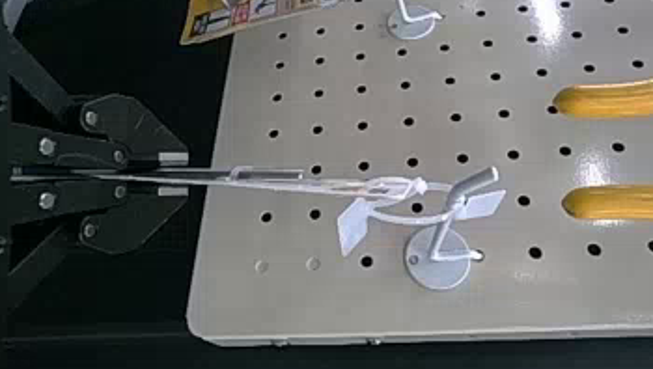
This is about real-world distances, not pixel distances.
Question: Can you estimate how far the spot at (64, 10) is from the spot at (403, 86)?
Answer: 224mm

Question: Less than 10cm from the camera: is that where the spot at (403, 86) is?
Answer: No

